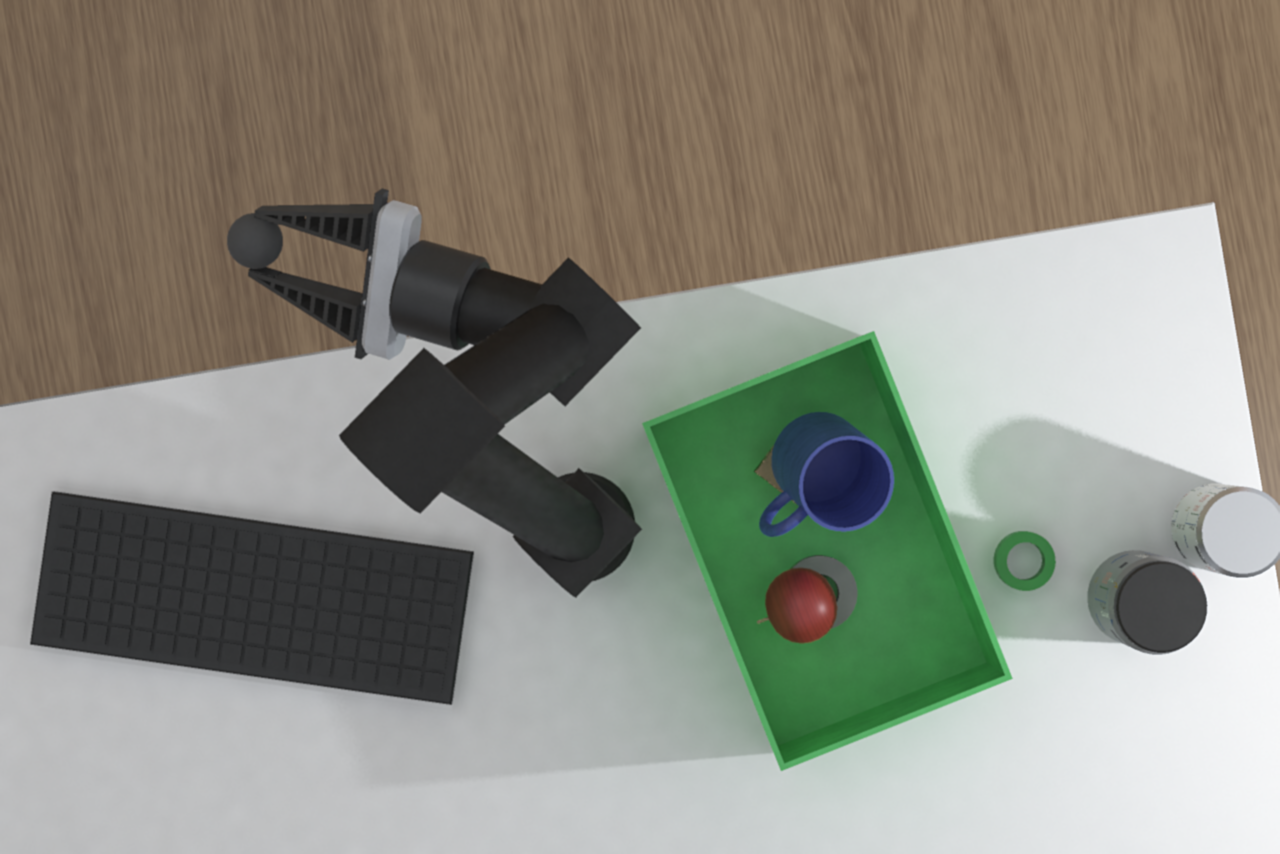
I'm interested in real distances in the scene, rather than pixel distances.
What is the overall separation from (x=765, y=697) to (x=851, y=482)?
19.8cm

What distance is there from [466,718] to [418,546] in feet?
0.50

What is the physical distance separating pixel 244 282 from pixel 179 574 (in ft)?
3.13

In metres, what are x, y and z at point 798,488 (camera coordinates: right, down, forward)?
(0.126, 0.049, 2.154)

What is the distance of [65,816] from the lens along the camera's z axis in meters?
2.28

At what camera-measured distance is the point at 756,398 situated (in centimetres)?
228.0

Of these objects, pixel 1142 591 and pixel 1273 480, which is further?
pixel 1273 480

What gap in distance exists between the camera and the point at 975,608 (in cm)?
218.9

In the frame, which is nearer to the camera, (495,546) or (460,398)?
(460,398)

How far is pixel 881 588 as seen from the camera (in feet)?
7.48

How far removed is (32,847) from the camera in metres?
2.28

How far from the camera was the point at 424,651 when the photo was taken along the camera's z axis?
2.27 m

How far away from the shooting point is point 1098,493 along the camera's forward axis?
2283mm

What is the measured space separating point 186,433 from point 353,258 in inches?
35.92

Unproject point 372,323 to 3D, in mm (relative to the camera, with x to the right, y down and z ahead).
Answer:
(-188, -73, 1902)

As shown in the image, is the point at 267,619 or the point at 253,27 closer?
the point at 267,619

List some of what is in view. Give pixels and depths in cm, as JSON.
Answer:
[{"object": "keyboard", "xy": [252, 597], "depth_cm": 227.0}, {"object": "ball", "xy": [254, 242], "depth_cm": 190.6}]

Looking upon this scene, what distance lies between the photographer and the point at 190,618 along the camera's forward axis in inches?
89.24
